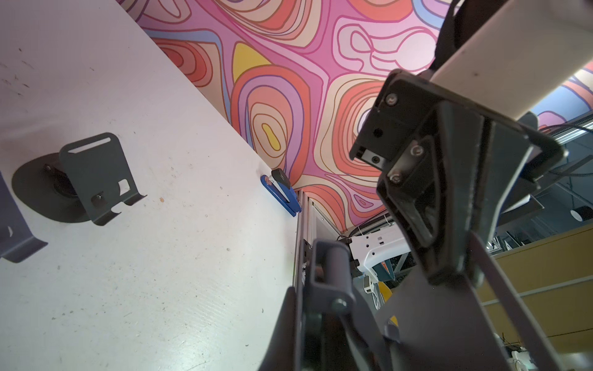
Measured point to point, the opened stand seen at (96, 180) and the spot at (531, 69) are 35 centimeters apart.
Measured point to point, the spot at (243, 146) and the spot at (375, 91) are 39 centimeters apart.
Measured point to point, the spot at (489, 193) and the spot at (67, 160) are 32 centimeters apart.
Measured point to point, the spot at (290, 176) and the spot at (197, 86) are 38 centimeters apart.
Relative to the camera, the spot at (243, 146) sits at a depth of 58 centimeters.
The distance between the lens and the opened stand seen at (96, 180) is 22 centimeters.
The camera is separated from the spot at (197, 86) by 60 centimeters.
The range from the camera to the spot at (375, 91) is 56 centimeters.
